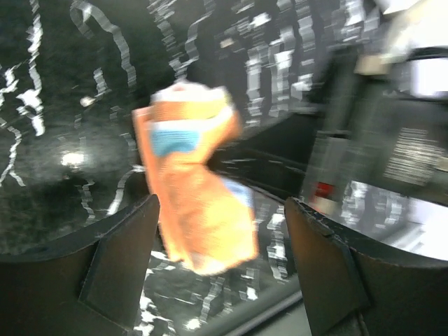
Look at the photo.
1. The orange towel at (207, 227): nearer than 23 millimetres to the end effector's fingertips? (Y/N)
N
